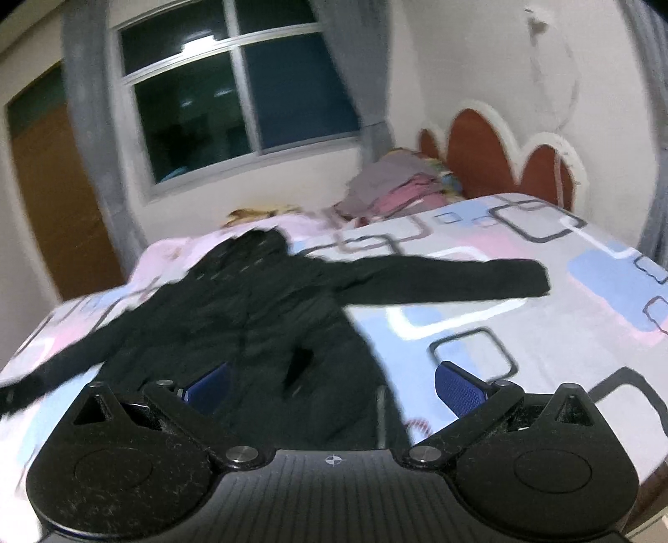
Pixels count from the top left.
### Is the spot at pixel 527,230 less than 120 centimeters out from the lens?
Yes.

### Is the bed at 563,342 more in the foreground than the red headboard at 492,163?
Yes.

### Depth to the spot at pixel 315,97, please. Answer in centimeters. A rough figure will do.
It's roughly 177 centimeters from the lens.

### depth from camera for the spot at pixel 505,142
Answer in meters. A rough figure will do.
The camera is 1.11 meters from the spot at pixel 505,142.

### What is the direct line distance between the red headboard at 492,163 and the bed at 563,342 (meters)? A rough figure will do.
~1.20 meters

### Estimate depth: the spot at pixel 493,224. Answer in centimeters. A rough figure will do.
The depth is 71 centimeters.

